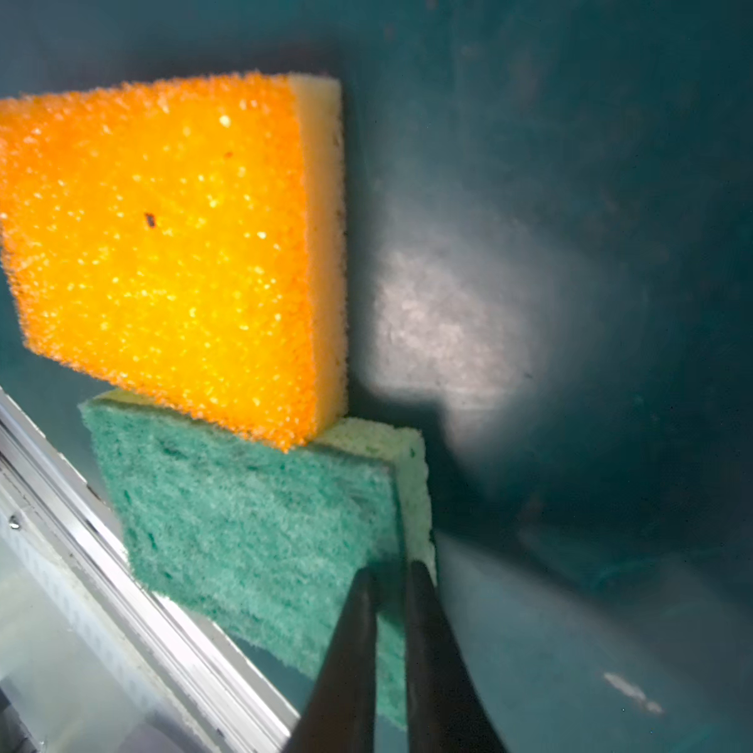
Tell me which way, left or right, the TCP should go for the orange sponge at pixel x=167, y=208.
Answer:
Left
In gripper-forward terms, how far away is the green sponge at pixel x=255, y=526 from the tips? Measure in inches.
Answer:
0.5in
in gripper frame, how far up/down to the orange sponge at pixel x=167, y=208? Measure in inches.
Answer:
Up: 3.0in
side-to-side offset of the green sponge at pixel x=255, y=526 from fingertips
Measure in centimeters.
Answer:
Left: 3.1cm
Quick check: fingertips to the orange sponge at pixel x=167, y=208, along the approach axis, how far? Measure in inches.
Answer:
0.9in
